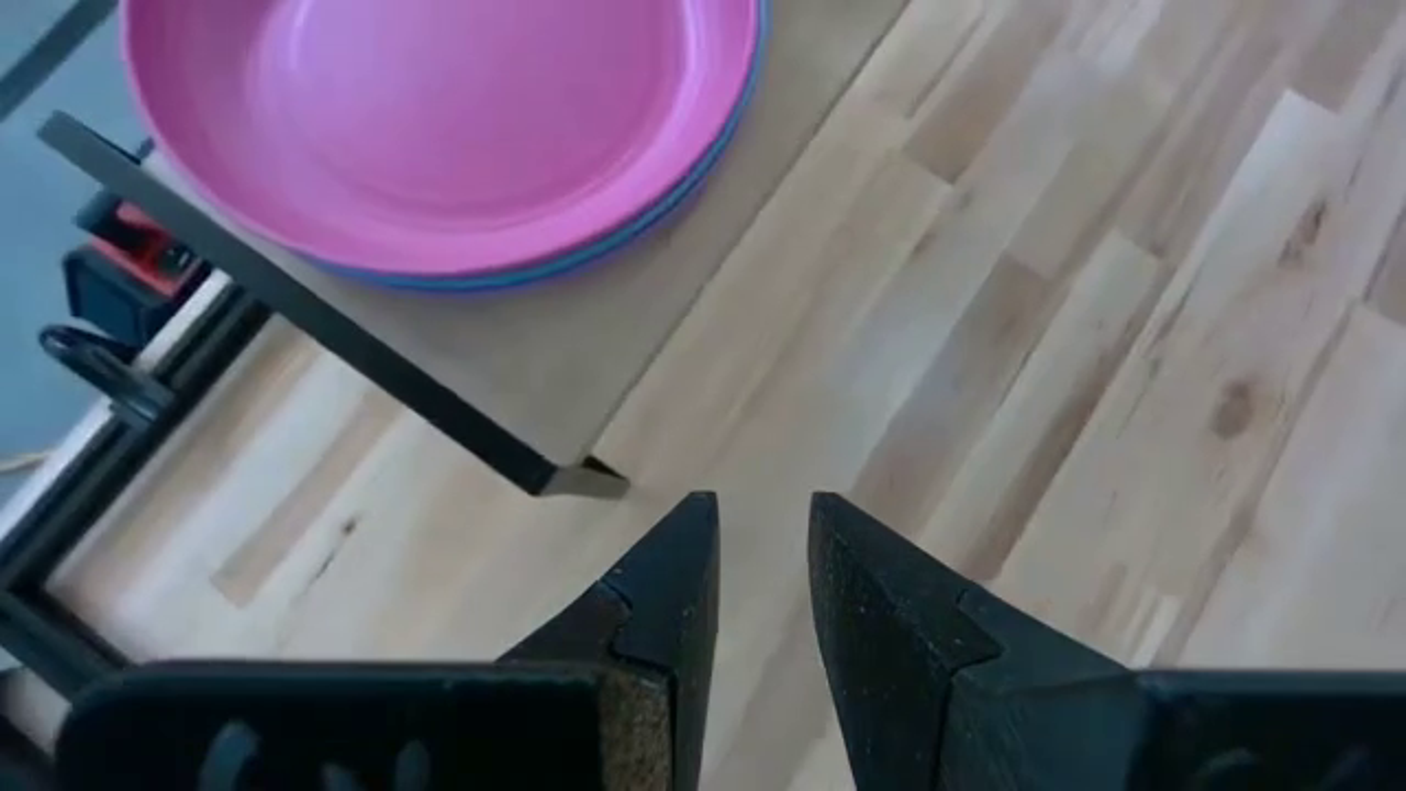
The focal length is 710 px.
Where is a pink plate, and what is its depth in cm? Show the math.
Location: (431, 139)
Endpoints: (157, 138), (717, 138)
Apparent size = 717 − 157 = 560 px
Real size ≈ 16.6 cm
Depth = focal length × real size ÷ apparent size = 710 × 16.6 ÷ 560 = 21.0 cm
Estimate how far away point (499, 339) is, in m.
0.244
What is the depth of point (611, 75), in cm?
23.5
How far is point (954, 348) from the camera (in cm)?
39.8
